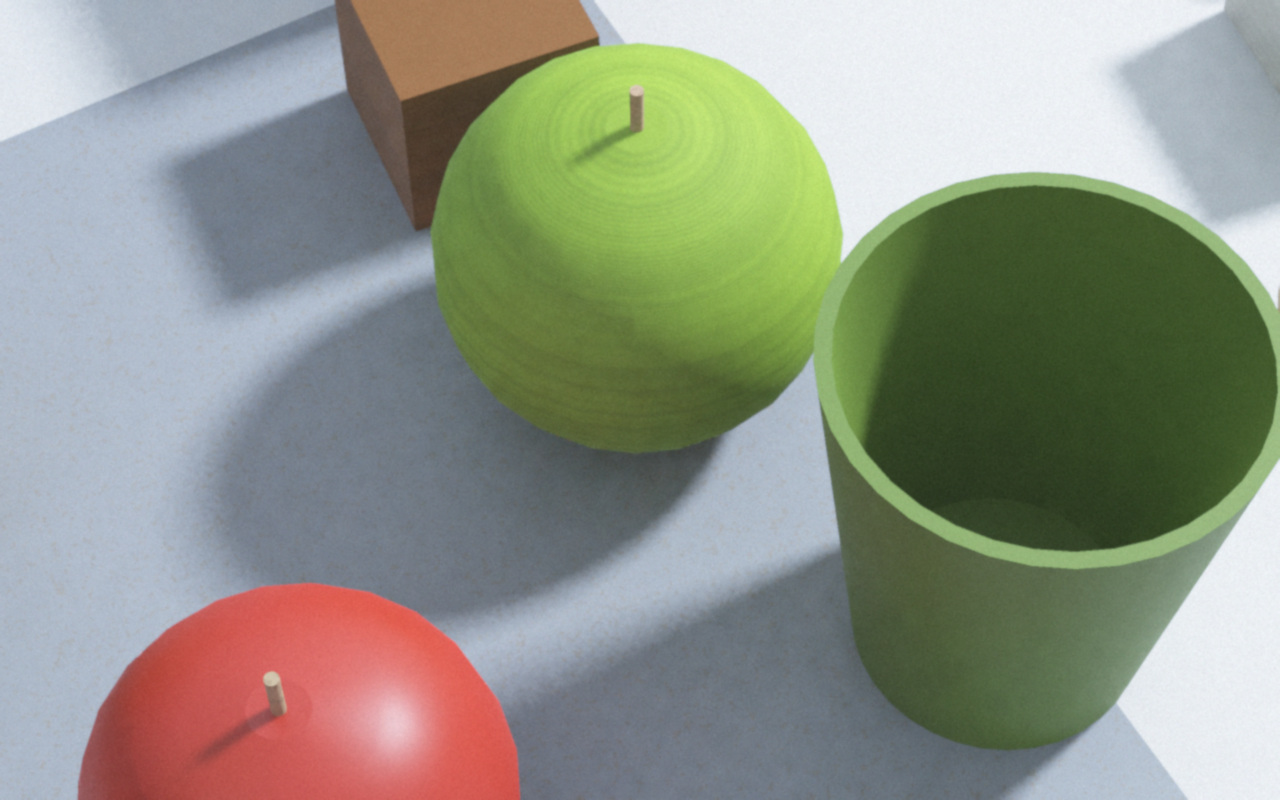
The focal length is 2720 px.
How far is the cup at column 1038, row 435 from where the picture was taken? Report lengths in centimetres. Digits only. 50.8
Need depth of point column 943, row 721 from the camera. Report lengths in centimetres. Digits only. 49.2
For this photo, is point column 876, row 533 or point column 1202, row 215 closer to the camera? point column 876, row 533
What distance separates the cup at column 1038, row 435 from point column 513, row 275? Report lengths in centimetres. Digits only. 10.4
